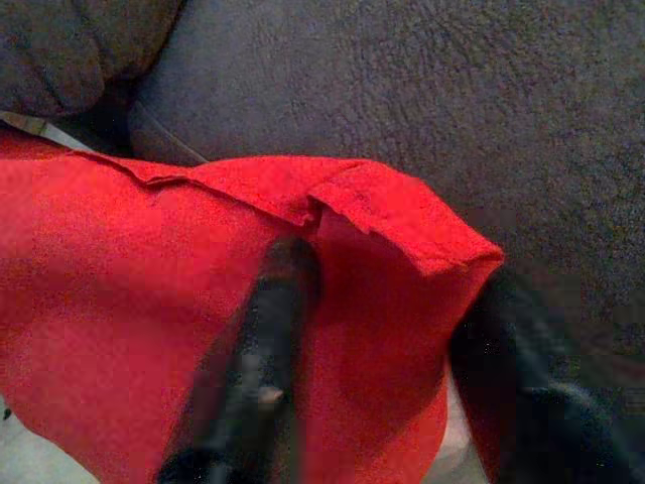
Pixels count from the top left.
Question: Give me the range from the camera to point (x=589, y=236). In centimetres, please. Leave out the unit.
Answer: 10.5

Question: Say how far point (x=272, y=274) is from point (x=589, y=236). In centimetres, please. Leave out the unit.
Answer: 8.4

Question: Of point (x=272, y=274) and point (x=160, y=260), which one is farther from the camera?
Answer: point (x=160, y=260)

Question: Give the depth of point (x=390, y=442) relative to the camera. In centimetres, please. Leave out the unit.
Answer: 9.8

